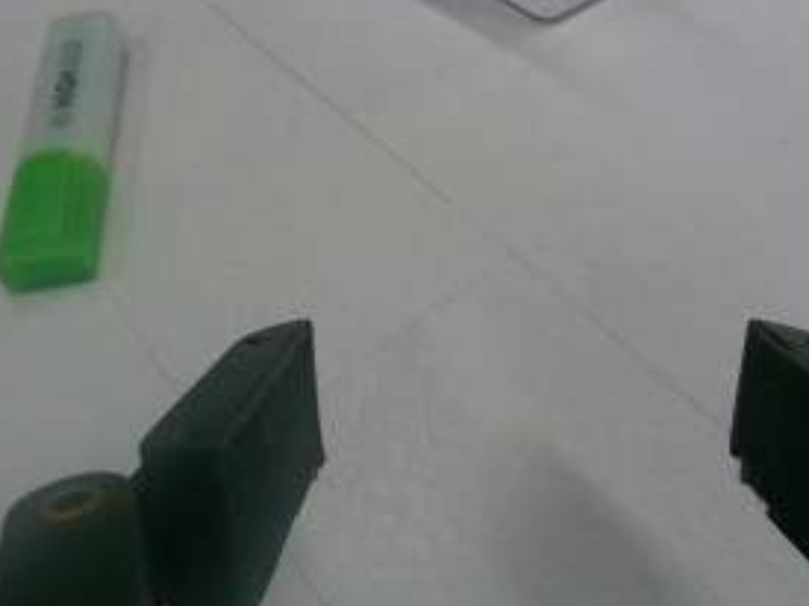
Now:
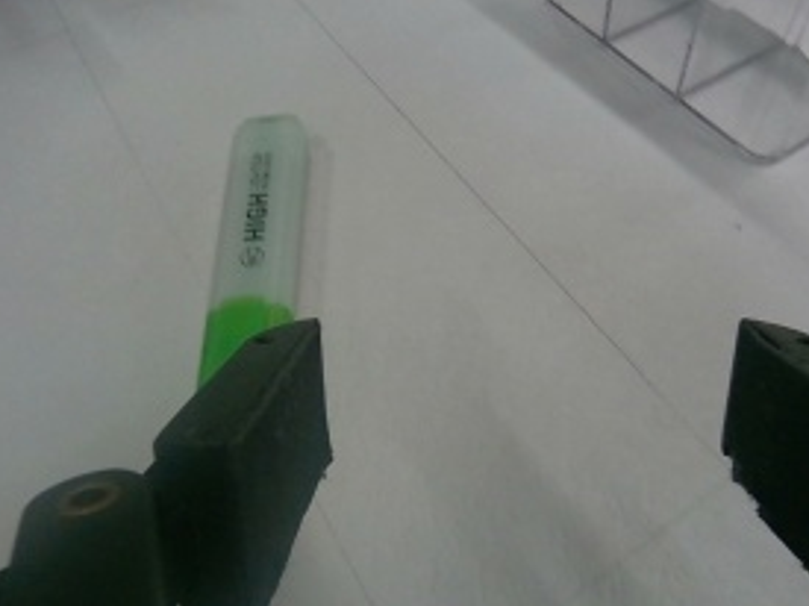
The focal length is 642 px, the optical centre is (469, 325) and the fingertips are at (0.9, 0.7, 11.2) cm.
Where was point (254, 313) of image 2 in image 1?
[60, 163]
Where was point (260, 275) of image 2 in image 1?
[68, 136]
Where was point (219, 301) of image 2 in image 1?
[24, 159]
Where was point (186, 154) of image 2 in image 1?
[5, 60]
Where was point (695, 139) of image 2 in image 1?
[489, 12]
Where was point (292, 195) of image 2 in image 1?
[106, 75]
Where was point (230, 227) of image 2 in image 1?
[40, 100]
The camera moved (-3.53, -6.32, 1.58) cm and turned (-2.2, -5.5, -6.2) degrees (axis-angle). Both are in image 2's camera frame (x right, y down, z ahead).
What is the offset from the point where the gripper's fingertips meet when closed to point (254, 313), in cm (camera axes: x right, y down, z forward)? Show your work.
Same point in image 1: (60, 163)
Lens distortion: small
Corrected for the turn = (60, 163) rotated by (2.2, 5.5, 6.2) degrees = (158, 107)
Shift in y = 107 − 313 = -206 px
Pixels from centre = 107 − 325 = -218 px
Depth = (focal length × move down − pixels from centre × move ahead) ÷ shift = (642 × (-6.32) − (-218) × 1.58) ÷ (-206) = (-4057.44 − (-344.44)) ÷ (-206) = -3713 ÷ (-206) = 18.0 cm
Right of the camera = (x − centre x) × depth ÷ focal length = (254 − 469) × 18.0 ÷ 642 = -6.0 cm
Down from the camera = (y − centre y) × depth ÷ focal length = (313 − 325) × 18.0 ÷ 642 = -0.3 cm
Offset = (right, down, depth) − fingertips = (-6.0, -0.3, 18.0) − (0.9, 0.7, 11.2) = (-6.9, -1.0, 6.8) cm
Would closing now pinch that exact spot? no
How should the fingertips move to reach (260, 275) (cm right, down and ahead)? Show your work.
Same point in image 1: (68, 136)
Lens distortion: small
Corrected for the turn = (68, 136) rotated by (2.2, 5.5, 6.2) degrees = (167, 82)
Shift in y = 82 − 275 = -193 px
Pixels from centre = 82 − 325 = -243 px
Depth = (focal length × move down − pixels from centre × move ahead) ÷ shift = (642 × (-6.32) − (-243) × 1.58) ÷ (-193) = (-4057.44 − (-383.94)) ÷ (-193) = -3673.5 ÷ (-193) = 19.0 cm
Right of the camera = (x − centre x) × depth ÷ focal length = (260 − 469) × 19.0 ÷ 642 = -6.2 cm
Down from the camera = (y − centre y) × depth ÷ focal length = (275 − 325) × 19.0 ÷ 642 = -1.5 cm
Offset = (right, down, depth) − fingertips = (-6.2, -1.5, 19.0) − (0.9, 0.7, 11.2) = (-7.1, -2.2, 7.8) cm
Would closing now pinch that exact spot? no
